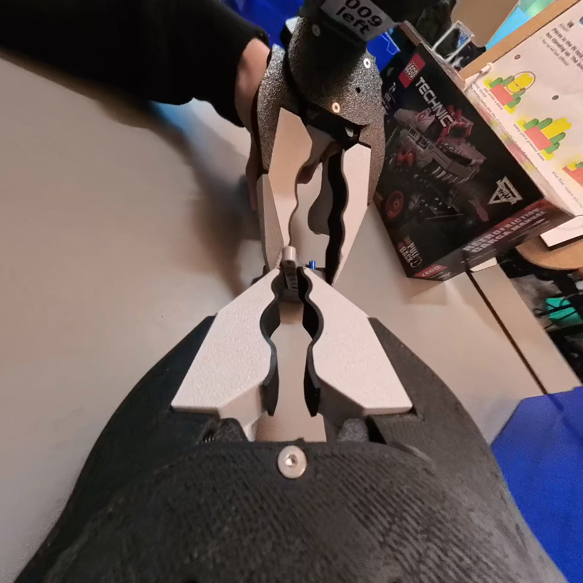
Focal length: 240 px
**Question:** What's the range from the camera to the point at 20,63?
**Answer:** Roughly 18.1 cm.

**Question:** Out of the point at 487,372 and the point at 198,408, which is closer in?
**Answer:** The point at 198,408.

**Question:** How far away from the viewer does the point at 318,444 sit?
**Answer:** Roughly 5.3 cm.

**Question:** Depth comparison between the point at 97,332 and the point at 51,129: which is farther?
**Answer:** The point at 51,129.

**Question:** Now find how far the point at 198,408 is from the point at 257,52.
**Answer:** Roughly 23.8 cm.

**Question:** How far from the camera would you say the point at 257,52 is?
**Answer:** Roughly 18.1 cm.

